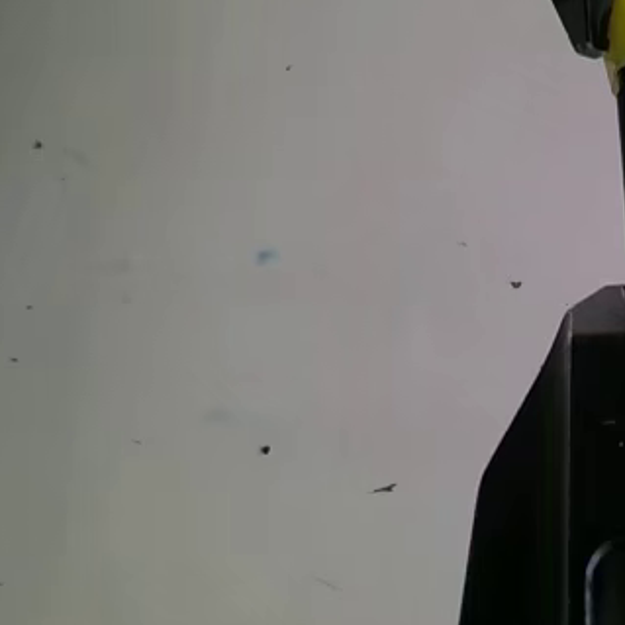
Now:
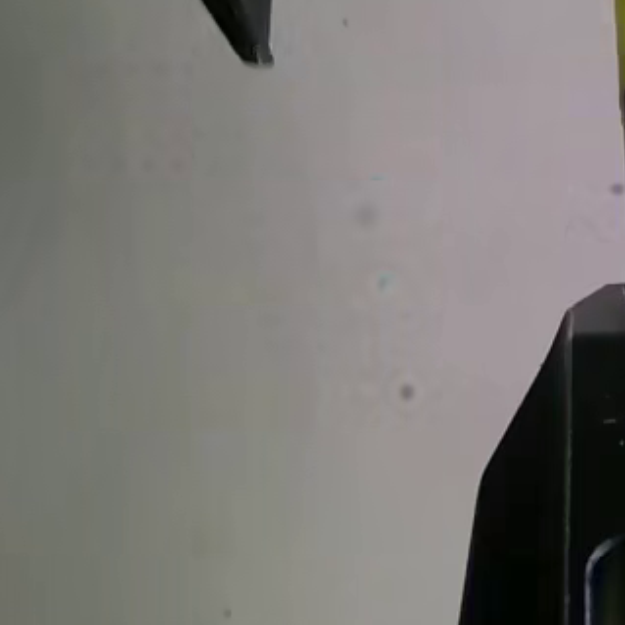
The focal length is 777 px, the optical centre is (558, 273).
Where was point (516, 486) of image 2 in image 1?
on the gripper
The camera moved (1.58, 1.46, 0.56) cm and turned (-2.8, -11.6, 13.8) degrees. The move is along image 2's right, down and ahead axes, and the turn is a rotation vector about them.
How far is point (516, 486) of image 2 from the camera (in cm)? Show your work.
In image 1: it moves with the camera, so can't triangulate
Depth by eye ≈ 6.4 cm
